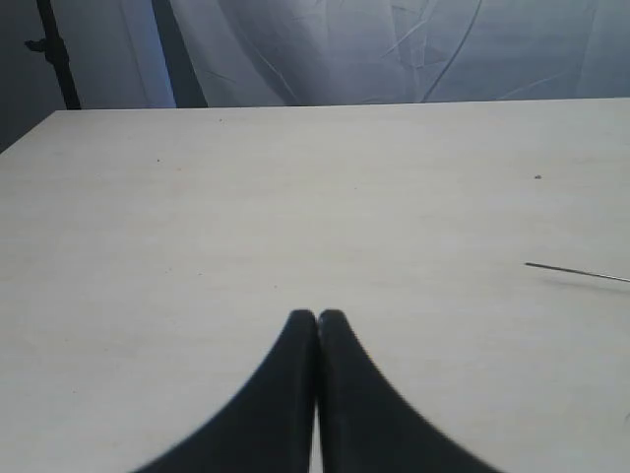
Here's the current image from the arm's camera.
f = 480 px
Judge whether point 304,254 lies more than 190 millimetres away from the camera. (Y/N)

Y

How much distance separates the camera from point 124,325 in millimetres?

357 millimetres

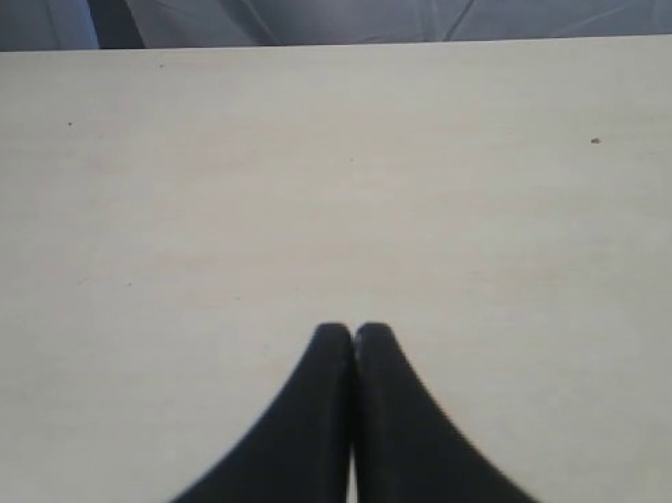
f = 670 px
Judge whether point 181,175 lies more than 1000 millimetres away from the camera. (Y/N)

N

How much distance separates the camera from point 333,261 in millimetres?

403 millimetres

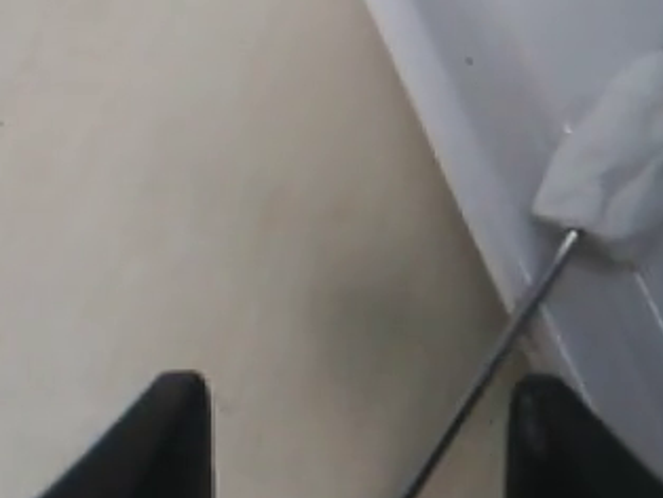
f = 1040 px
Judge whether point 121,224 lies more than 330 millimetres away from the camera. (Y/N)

N

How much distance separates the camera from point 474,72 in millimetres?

161 millimetres

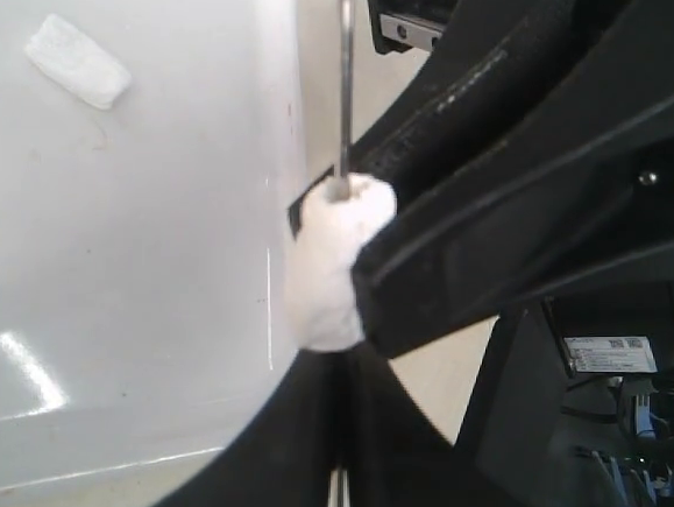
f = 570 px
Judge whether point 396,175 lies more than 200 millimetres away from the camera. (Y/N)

N

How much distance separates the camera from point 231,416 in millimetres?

209 millimetres

